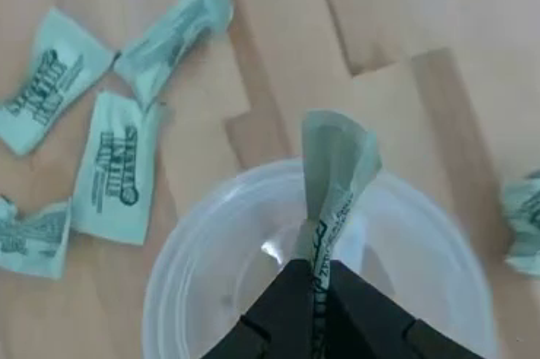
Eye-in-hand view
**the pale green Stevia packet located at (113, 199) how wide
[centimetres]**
3.3

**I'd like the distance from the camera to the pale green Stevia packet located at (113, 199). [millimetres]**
204

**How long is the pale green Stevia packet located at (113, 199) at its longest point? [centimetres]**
6.0

